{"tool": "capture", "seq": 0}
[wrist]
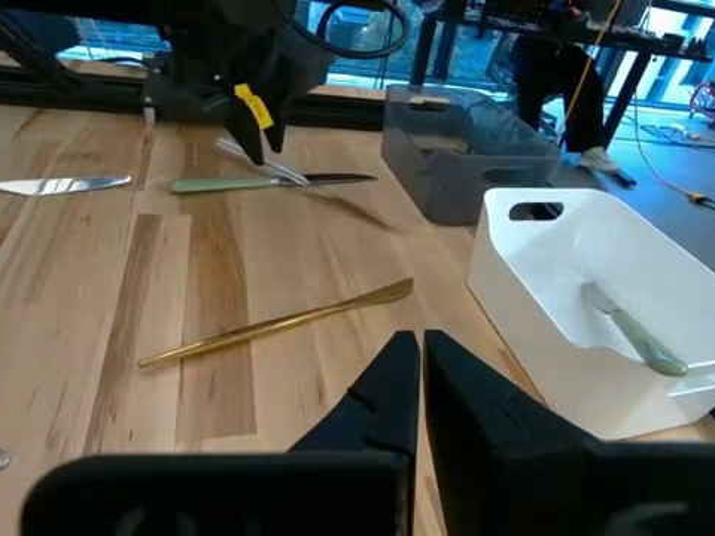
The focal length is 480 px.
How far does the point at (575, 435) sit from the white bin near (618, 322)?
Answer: approximately 28.9 cm
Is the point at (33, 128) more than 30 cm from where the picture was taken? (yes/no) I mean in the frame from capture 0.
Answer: yes
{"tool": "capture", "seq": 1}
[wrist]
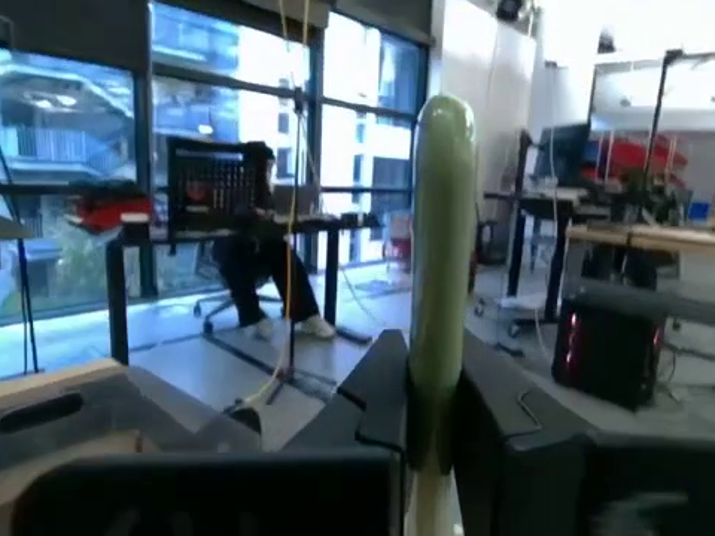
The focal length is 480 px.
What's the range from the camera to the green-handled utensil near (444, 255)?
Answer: approximately 7.2 cm
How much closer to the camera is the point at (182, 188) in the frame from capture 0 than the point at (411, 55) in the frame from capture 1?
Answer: 454.9 cm
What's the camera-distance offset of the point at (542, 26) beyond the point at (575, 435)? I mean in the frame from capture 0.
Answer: approximately 209.0 cm
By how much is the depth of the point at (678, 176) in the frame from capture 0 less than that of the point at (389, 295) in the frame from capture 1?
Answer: 94.7 cm
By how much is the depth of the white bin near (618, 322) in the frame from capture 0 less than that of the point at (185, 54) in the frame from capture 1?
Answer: 308.4 cm
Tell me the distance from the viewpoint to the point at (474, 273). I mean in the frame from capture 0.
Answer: approximately 40.2 cm
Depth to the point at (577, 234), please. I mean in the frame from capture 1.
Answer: approximately 264.7 cm
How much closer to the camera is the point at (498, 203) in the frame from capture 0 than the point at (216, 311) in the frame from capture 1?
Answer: 282.8 cm
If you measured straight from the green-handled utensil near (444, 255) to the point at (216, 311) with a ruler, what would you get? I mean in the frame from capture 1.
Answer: approximately 329.8 cm
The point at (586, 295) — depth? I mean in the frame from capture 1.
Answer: approximately 251.1 cm
